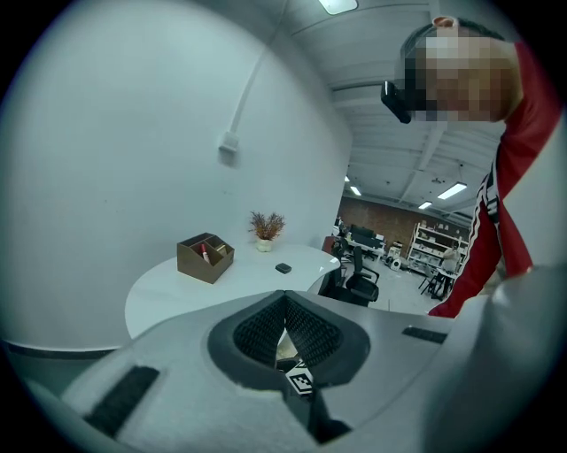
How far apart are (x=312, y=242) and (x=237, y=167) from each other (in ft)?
4.593

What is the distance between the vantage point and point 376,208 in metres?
4.454

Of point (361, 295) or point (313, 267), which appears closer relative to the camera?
point (313, 267)

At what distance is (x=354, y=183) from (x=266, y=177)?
449.9 centimetres

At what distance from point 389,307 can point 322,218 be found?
7.212 feet

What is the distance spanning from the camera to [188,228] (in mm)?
603

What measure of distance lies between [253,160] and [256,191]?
204mm

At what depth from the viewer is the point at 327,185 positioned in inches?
65.97

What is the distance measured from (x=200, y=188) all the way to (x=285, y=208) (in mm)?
715

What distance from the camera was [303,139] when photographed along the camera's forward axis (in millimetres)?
1072

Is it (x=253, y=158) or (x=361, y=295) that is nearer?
(x=253, y=158)

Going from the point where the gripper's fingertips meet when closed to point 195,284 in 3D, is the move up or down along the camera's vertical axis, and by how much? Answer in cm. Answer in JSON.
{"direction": "down", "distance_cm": 15.8}

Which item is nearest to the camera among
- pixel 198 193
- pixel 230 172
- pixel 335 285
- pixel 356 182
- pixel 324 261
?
pixel 198 193

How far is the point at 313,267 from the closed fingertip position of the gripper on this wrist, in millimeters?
718

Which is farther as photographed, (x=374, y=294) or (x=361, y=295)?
(x=374, y=294)

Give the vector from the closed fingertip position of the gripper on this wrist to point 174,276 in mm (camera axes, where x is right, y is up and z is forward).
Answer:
(-417, -138, 289)

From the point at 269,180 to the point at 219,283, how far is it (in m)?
0.743

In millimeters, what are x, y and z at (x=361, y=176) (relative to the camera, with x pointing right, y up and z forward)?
(2604, 1650, 3954)

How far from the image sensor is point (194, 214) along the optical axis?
61.3 cm

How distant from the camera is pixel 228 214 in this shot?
30.11 inches

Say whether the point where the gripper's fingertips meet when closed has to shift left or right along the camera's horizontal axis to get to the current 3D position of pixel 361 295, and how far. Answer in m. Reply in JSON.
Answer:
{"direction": "right", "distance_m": 0.778}

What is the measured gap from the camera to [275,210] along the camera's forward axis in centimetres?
107.0

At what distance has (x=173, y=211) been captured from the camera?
527 millimetres

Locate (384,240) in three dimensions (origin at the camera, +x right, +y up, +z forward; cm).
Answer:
(383.8, -55.8, 431.1)

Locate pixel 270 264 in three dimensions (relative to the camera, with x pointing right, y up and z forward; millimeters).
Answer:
(-69, -212, 710)

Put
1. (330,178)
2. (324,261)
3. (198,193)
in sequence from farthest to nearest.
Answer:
(330,178) → (324,261) → (198,193)

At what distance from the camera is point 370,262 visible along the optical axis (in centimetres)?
412.0
